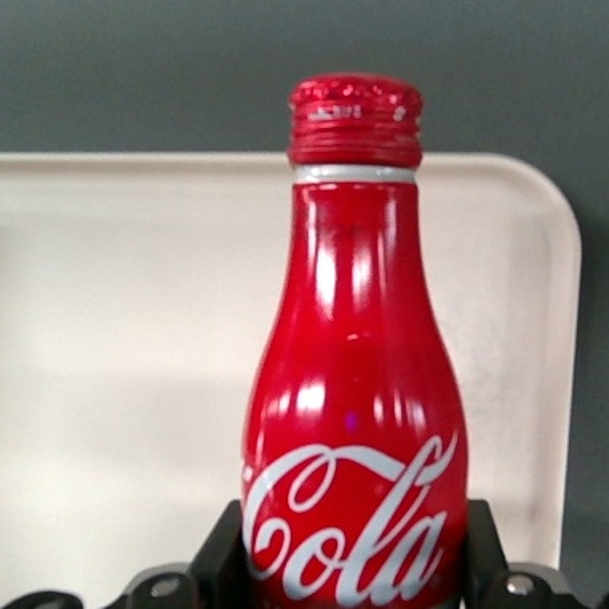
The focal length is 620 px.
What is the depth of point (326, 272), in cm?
11.7
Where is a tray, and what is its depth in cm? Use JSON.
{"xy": [79, 334], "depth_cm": 25.8}
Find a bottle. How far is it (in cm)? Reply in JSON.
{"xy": [350, 414], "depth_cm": 11.4}
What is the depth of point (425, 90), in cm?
23.2
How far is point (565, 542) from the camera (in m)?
0.219
